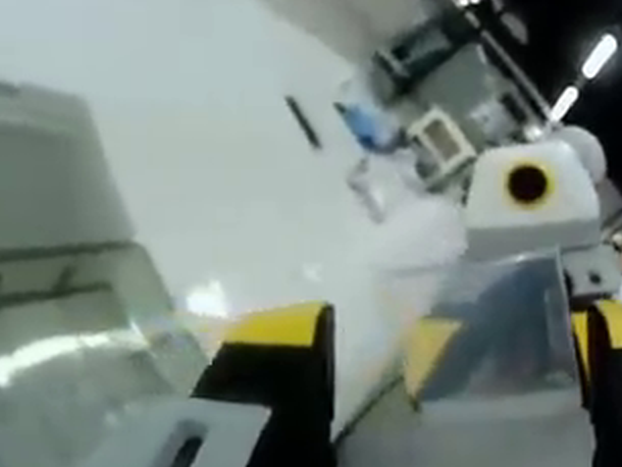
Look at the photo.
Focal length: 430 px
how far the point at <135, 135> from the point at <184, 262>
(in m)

0.129

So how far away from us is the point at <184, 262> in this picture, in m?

0.363

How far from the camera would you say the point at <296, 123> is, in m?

0.770

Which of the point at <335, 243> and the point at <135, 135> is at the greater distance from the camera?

point at <335, 243>

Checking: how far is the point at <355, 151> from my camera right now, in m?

0.963

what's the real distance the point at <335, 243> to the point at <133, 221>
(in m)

0.329

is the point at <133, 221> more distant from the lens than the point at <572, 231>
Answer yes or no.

yes

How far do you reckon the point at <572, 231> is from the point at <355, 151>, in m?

0.784

